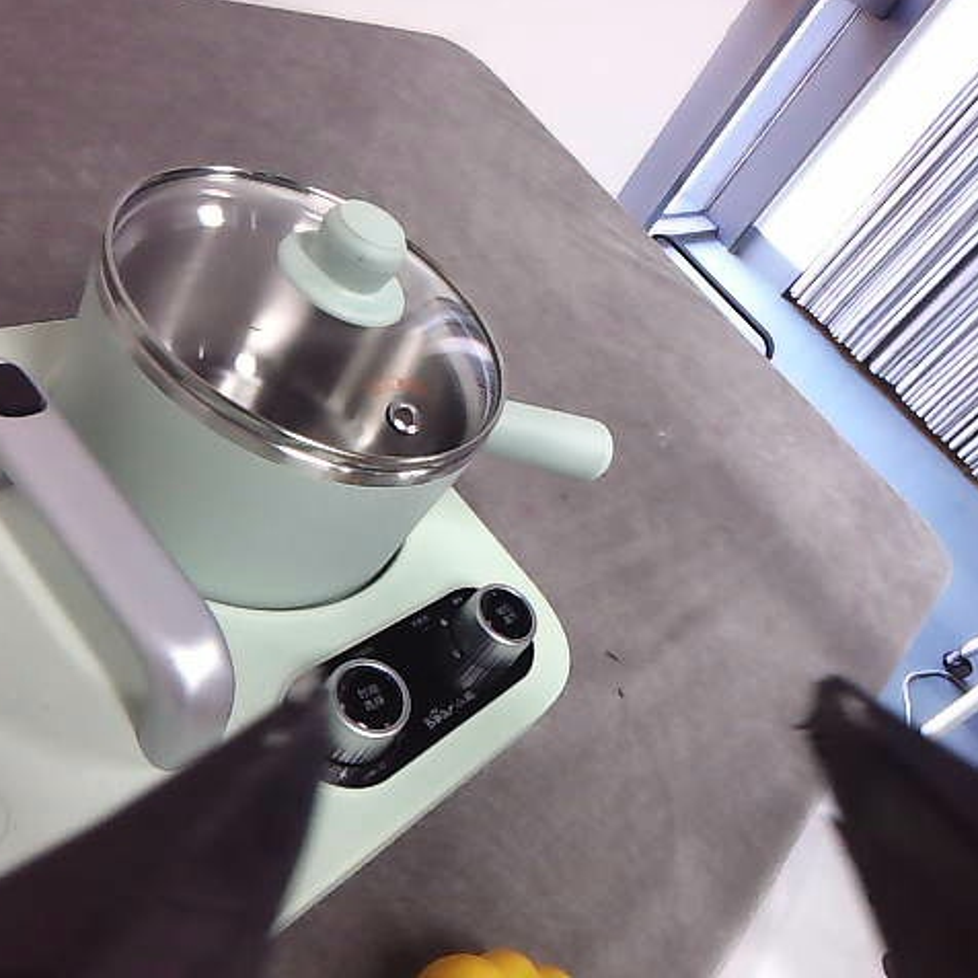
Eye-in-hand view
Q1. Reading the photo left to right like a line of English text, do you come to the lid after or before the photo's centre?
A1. before

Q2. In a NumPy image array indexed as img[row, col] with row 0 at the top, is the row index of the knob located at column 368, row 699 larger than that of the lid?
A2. yes

